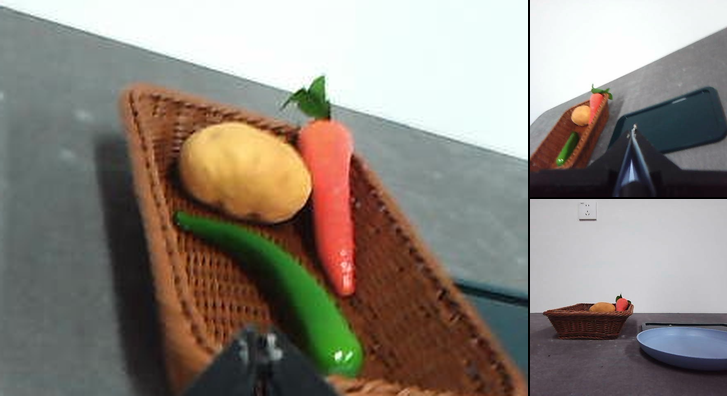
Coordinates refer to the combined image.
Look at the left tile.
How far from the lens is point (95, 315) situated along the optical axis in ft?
1.31

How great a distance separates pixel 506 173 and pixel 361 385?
65.4cm

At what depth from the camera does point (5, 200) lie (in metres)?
0.46

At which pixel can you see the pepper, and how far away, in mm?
(273,278), 445 mm

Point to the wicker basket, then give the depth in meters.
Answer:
(214, 300), 0.436 meters

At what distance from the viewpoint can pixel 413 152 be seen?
33.34 inches

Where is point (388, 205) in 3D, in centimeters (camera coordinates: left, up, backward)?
(-8.5, -0.5, -52.7)

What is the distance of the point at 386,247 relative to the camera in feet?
1.66

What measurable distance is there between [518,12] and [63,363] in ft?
2.33

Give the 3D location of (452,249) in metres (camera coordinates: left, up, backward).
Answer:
(-0.163, -0.045, -0.665)

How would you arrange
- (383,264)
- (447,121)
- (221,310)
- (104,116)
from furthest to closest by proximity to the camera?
(447,121)
(104,116)
(383,264)
(221,310)

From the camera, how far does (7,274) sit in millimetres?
399

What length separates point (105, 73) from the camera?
0.68m

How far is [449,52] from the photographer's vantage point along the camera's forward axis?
889 millimetres

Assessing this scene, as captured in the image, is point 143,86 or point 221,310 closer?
point 221,310

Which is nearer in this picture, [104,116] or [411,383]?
[411,383]

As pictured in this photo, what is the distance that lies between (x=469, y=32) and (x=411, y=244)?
467 millimetres

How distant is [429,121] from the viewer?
937 millimetres

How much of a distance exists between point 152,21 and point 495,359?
50.3 centimetres

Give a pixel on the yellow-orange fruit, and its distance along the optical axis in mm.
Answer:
[244,170], 497 mm
